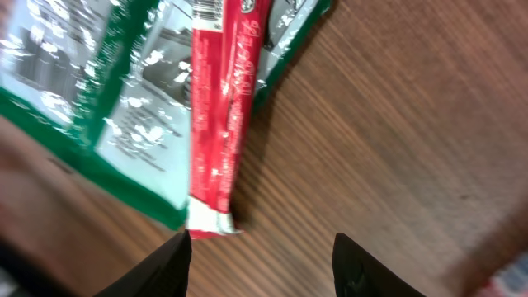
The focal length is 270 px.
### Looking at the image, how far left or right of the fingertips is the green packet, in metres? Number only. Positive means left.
0.085

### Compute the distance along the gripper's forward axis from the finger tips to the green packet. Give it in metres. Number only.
0.068

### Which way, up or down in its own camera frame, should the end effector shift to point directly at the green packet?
up

